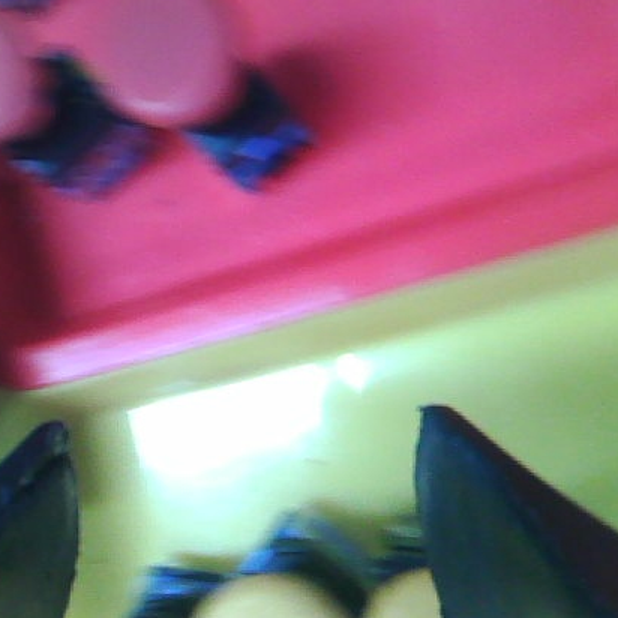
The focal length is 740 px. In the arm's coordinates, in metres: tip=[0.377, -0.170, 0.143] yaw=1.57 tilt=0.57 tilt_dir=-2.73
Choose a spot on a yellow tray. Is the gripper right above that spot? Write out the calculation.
Yellow tray: at (579, 348)
Where the gripper would land: (352, 429)
Error right in the picture ≈ 0.068 m
Error up in the picture ≈ 0.023 m
Picture right, in the arm's axes = (cos(yaw), sin(yaw)) = (cos(1.57), sin(1.57)) = (0.001, 1.000)
Picture up, in the arm's axes = (-sin(yaw), cos(yaw)) = (-1.000, 0.001)
Move = error right × picture right + error up × picture up = 0.068 × (0.001, 1.000) + 0.023 × (-1.000, 0.001) = (-0.023, 0.068) m
New position = tip + move = (0.377, -0.170) + (-0.023, 0.068) = (0.354, -0.102) m
Distance to move = √((-0.023)² + 0.068²) = 0.072 m
Lined up (within 0.02 m)? 0.072 ≥ 0.02, so no
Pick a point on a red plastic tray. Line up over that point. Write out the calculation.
Red plastic tray: at (506, 89)
Where the gripper would land: (352, 429)
Error right in the picture ≈ 0.053 m
Error up in the picture ≈ 0.104 m
Picture right, in the arm's axes = (cos(yaw), sin(yaw)) = (cos(1.57), sin(1.57)) = (0.001, 1.000)
Picture up, in the arm's axes = (-sin(yaw), cos(yaw)) = (-1.000, 0.001)
Move = error right × picture right + error up × picture up = 0.053 × (0.001, 1.000) + 0.104 × (-1.000, 0.001) = (-0.104, 0.053) m
New position = tip + move = (0.377, -0.170) + (-0.104, 0.053) = (0.273, -0.117) m
Distance to move = √((-0.104)² + 0.053²) = 0.117 m
Lined up before moving (within 0.02 m)? 0.117 ≥ 0.02, so no
